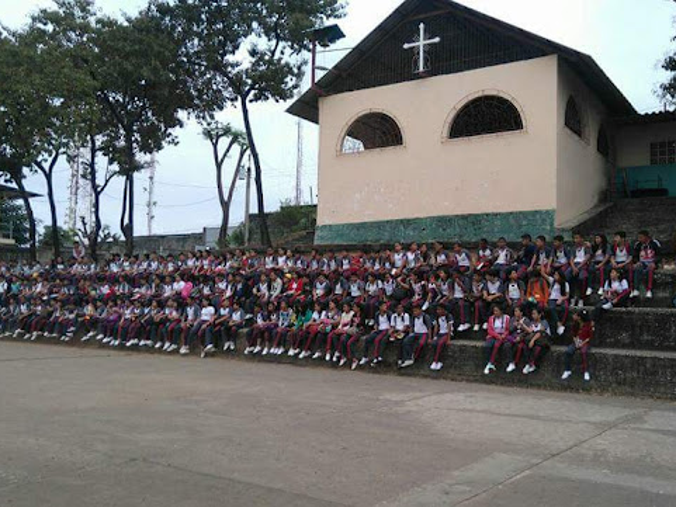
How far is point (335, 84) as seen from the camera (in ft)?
59.6

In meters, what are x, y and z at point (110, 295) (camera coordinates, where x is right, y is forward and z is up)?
(-5.57, 15.74, -1.03)

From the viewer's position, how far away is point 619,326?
920 cm

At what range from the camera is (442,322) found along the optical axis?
9902mm

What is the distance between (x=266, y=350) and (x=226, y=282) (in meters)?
2.93

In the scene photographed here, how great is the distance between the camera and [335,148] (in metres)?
18.0

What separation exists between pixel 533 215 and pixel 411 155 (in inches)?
145

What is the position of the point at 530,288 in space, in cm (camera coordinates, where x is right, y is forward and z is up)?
(314, 1014, -57)

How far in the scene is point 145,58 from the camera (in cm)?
1964

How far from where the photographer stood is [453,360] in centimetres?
964

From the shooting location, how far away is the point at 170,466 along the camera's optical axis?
15.4ft

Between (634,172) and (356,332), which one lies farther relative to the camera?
(634,172)

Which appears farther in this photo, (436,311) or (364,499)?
(436,311)

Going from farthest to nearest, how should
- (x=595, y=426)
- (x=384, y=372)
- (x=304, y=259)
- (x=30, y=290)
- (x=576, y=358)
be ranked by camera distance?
(x=30, y=290)
(x=304, y=259)
(x=384, y=372)
(x=576, y=358)
(x=595, y=426)

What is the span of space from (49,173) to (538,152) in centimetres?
1707

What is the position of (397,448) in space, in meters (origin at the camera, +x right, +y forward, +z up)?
(0.50, 5.26, -1.64)

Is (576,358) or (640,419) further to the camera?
(576,358)

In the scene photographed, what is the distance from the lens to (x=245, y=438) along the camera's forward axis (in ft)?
18.4

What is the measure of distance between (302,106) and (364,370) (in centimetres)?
1063

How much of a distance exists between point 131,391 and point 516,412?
190 inches

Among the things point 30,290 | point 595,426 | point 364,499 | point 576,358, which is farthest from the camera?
point 30,290

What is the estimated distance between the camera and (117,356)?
13.2 metres

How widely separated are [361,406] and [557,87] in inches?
412
